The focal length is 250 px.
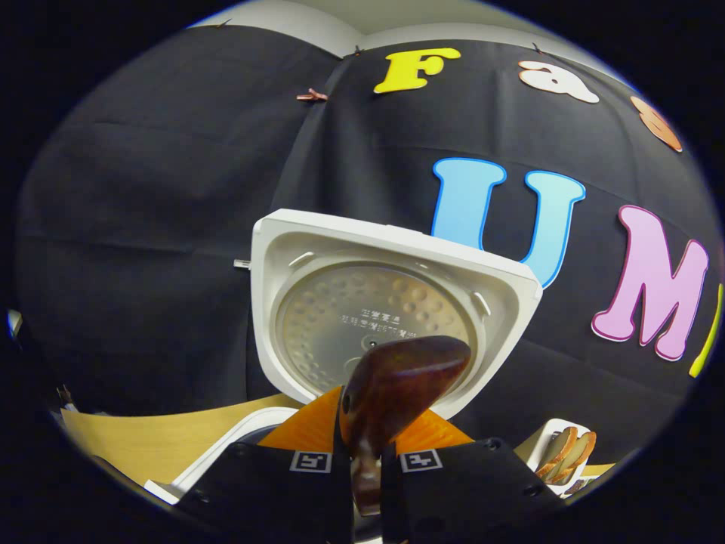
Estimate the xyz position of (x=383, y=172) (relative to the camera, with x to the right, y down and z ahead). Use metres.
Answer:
(0.047, -0.256, 0.509)

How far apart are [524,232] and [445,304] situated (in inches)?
14.28

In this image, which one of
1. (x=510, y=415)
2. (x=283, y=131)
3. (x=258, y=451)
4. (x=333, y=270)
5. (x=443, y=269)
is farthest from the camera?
(x=283, y=131)

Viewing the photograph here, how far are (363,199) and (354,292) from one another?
1.174 ft

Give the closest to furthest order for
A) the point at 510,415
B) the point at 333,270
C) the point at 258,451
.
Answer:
the point at 258,451, the point at 333,270, the point at 510,415

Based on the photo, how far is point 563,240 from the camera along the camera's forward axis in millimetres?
357

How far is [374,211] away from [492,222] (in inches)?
9.87

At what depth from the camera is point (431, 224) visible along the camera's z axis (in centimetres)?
48.2

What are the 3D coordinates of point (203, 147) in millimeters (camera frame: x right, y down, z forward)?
(-477, -431, 518)

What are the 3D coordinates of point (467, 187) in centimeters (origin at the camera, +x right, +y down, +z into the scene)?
(21.1, -19.6, 43.3)

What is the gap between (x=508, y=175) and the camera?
1.308ft

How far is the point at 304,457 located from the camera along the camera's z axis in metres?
0.059

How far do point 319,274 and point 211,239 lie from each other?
0.560 metres

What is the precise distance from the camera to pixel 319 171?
0.560 m

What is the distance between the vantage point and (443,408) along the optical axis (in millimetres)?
213

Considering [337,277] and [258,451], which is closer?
[258,451]

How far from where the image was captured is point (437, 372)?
0.064 m

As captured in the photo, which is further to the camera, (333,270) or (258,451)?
(333,270)

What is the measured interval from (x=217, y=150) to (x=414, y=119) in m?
0.537

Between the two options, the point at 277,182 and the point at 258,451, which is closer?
the point at 258,451

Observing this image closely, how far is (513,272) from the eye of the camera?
158 millimetres

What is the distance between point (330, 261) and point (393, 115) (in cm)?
50.9

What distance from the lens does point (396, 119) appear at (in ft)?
1.540
